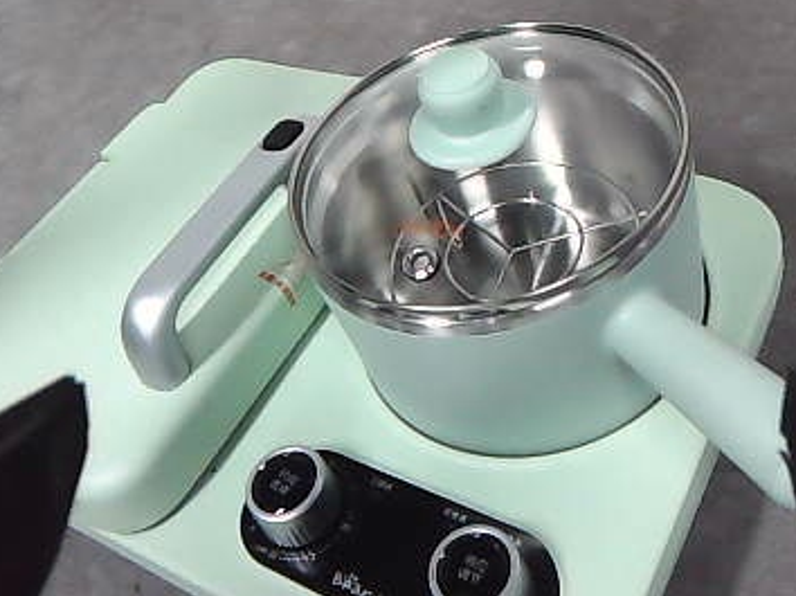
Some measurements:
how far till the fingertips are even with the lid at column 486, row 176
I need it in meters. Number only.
0.258
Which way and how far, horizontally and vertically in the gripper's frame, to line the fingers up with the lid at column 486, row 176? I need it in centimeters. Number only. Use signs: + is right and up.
[2.0, -7.4]
